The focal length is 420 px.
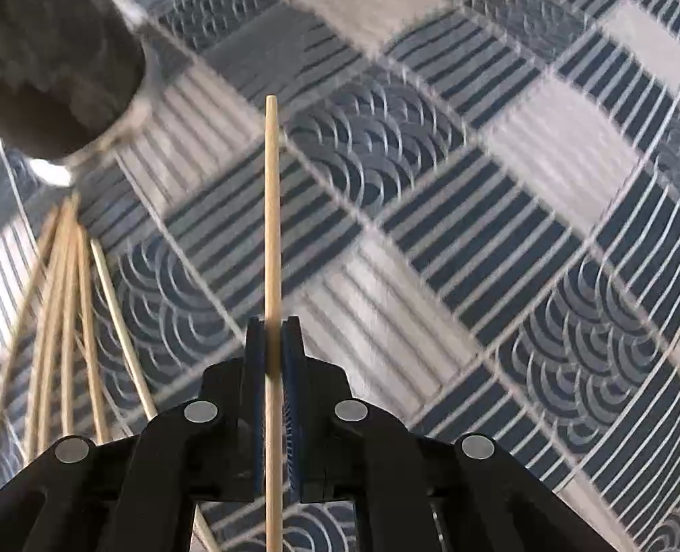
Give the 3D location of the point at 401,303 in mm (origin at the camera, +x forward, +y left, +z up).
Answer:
(176, -26, -12)

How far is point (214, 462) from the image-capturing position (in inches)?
2.61

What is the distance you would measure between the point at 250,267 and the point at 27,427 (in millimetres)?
155

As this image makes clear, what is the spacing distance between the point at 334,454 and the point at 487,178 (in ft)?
0.511

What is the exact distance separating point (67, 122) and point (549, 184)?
9.80 inches

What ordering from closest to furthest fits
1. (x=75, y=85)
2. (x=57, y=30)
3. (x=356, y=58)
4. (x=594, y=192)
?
(x=57, y=30) < (x=75, y=85) < (x=594, y=192) < (x=356, y=58)

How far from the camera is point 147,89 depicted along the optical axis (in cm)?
20.6

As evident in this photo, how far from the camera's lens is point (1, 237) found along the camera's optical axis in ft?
0.653

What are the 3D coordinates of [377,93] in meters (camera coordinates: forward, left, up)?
(0.202, -0.022, 0.094)

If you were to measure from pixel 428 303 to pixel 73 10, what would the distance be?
209mm

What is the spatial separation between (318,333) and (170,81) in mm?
174

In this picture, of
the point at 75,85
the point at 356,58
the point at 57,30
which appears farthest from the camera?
the point at 356,58

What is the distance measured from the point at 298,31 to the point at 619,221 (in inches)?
8.28

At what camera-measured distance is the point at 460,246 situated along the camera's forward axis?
0.180 meters

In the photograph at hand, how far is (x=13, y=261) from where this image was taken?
19.4 cm

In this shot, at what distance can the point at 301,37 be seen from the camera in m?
0.215

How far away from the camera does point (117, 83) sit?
0.181m

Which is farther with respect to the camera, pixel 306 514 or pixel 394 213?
pixel 394 213

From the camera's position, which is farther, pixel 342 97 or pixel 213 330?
pixel 342 97

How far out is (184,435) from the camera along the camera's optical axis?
6.5 centimetres

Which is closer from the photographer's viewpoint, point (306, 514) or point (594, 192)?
point (306, 514)

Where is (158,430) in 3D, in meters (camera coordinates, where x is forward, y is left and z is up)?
(0.065, 0.031, -0.028)

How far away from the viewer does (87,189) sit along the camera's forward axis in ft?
0.662
